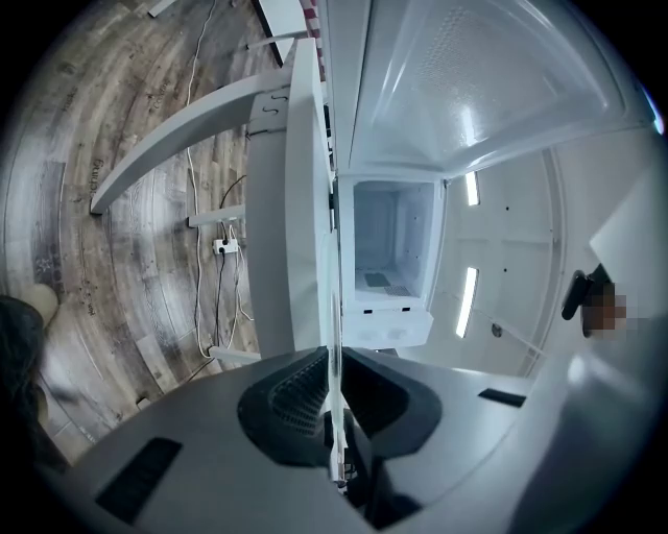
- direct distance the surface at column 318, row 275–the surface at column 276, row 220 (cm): 6
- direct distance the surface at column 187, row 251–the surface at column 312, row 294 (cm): 89
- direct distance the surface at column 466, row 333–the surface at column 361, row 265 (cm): 272
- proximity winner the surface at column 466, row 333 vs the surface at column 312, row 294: surface at column 312, row 294
